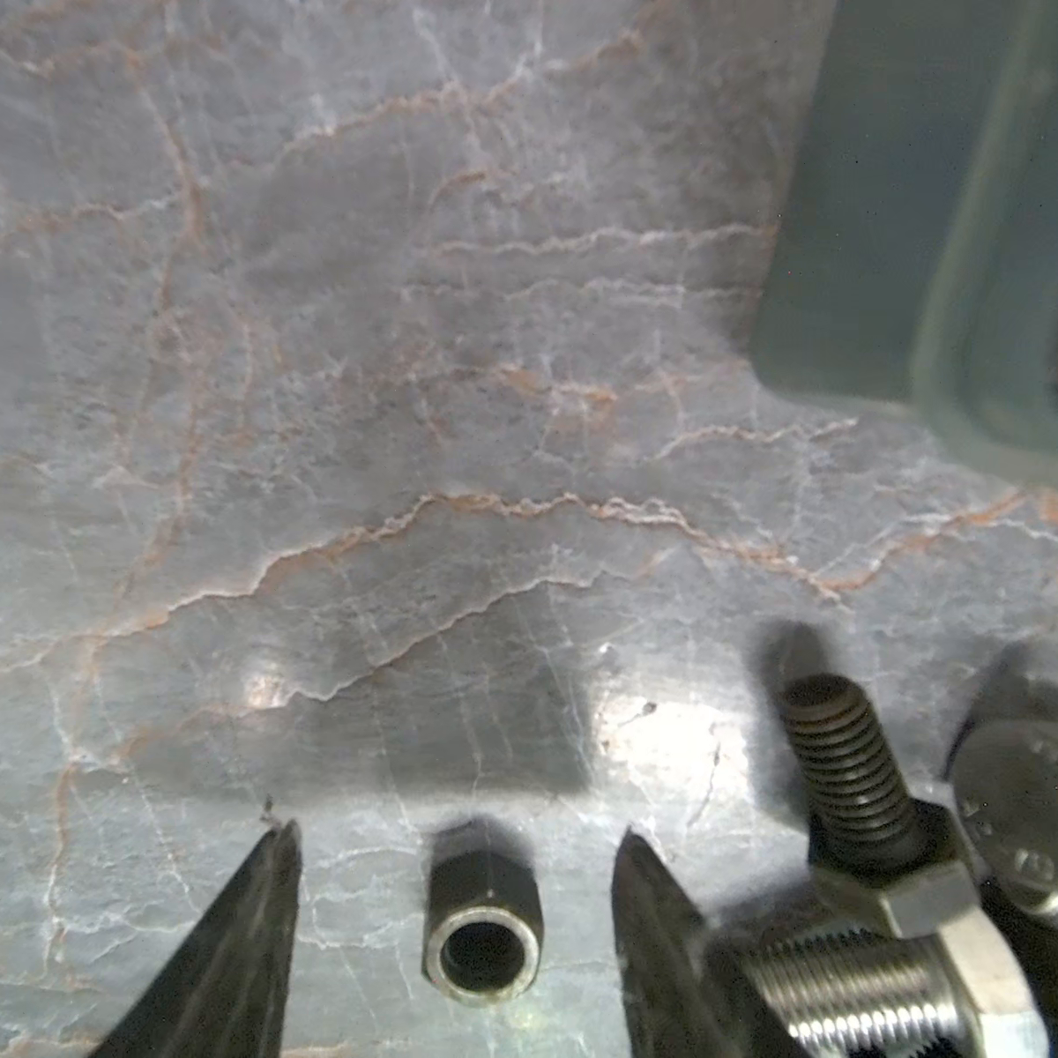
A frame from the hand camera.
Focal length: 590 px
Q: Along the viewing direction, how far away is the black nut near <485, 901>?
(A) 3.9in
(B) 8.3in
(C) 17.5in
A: (A) 3.9in
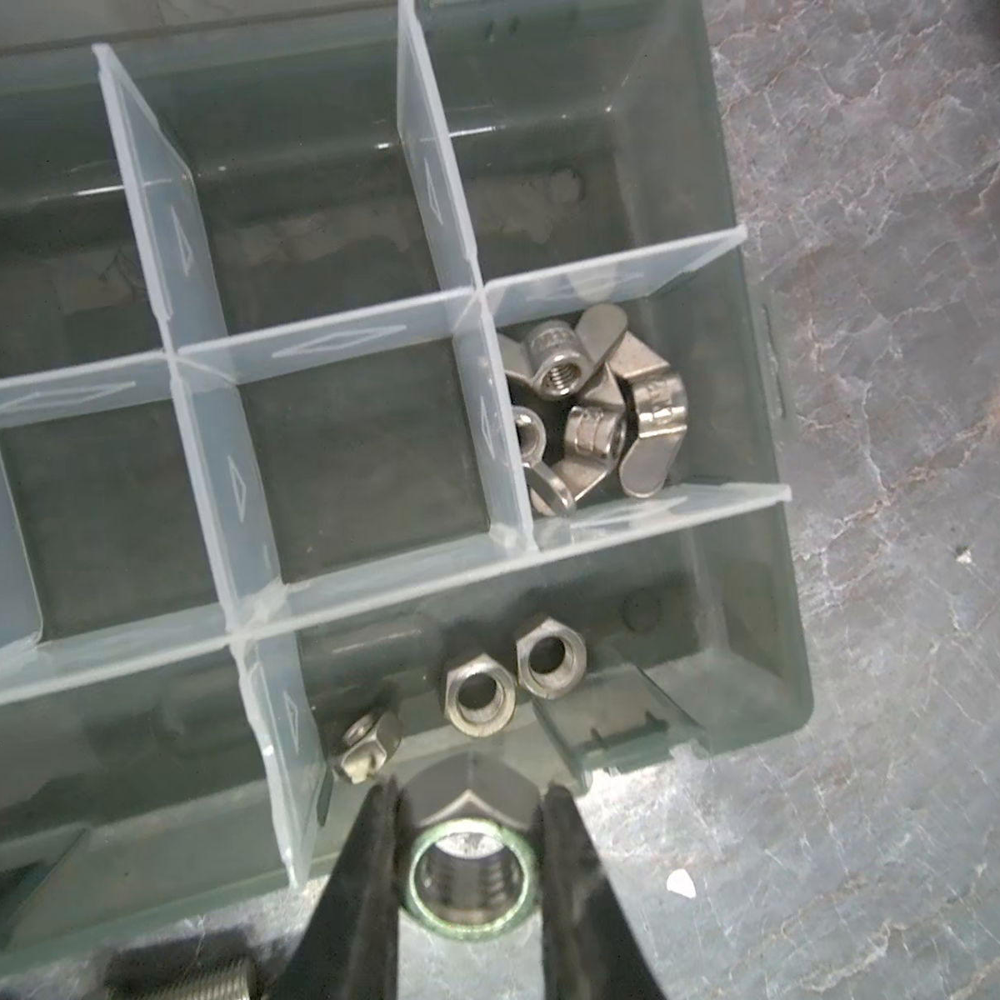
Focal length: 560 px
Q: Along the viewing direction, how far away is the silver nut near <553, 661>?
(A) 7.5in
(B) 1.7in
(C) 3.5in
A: (A) 7.5in
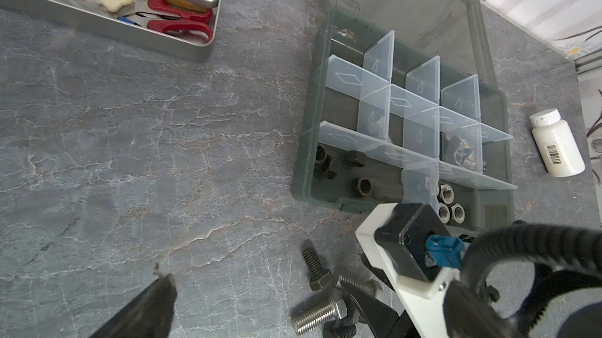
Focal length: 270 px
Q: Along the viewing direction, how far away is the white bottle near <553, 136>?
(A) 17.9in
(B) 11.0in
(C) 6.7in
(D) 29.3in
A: (A) 17.9in
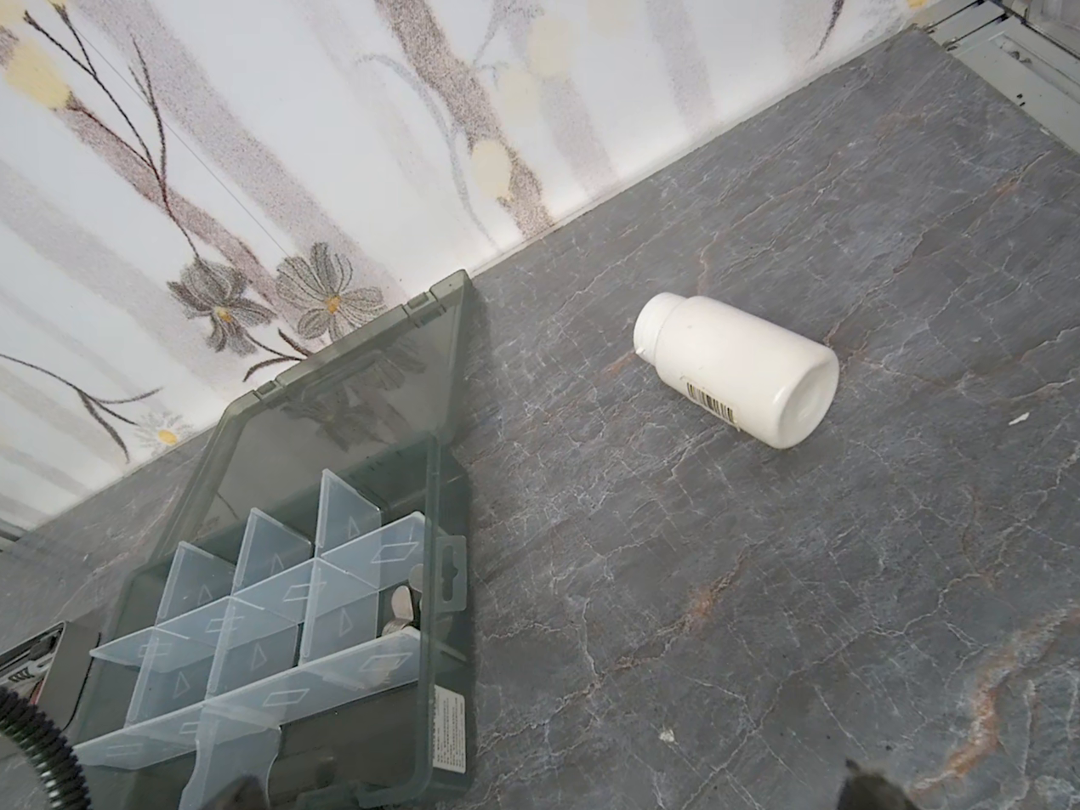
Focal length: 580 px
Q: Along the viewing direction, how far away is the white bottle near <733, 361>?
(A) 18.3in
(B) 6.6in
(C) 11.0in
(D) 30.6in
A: (C) 11.0in
